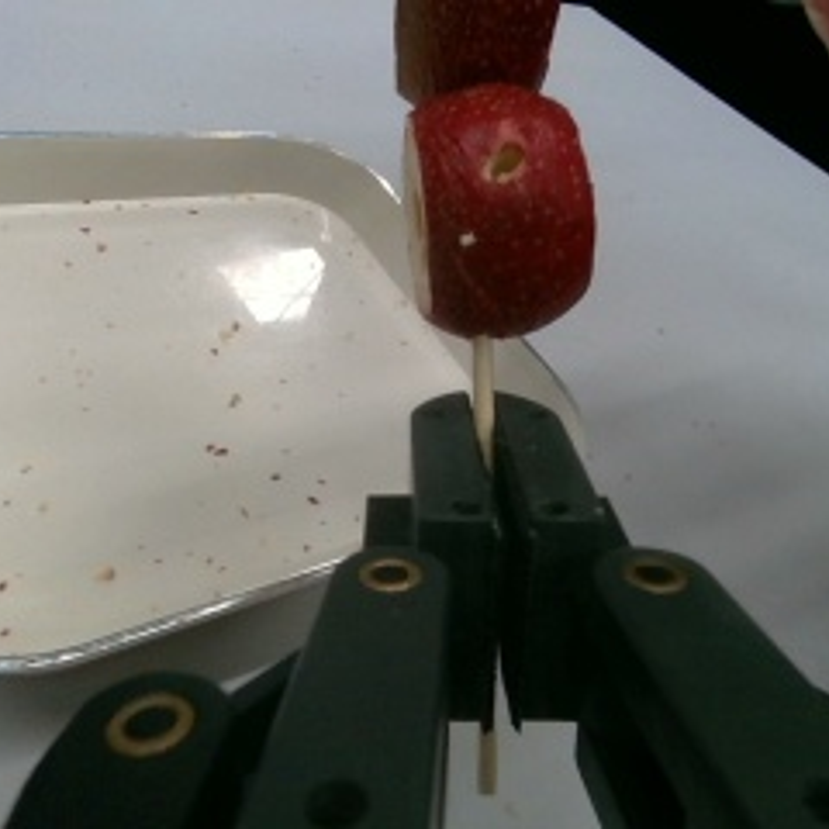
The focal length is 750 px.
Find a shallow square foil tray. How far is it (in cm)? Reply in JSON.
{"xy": [129, 357], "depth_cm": 17.5}
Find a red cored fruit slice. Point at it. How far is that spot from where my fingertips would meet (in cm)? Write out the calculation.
Where the fingertips would meet: at (465, 464), depth ≈ 11.4 cm
Red cored fruit slice: at (499, 191), depth ≈ 8.1 cm
Forward = object depth - fingertip depth = 8.1 - 11.4 = -3.3 cm
Right of the fingertips ≈ 0.1 cm
Down from the fingertips ≈ -3.2 cm
Straight-line distance = √(forward² + right² + down²) = √((-3.3)² + 0.1² + (-3.2)²) = 4.6 cm
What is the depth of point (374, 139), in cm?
29.8
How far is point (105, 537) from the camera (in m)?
0.142
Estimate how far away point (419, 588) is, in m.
0.068
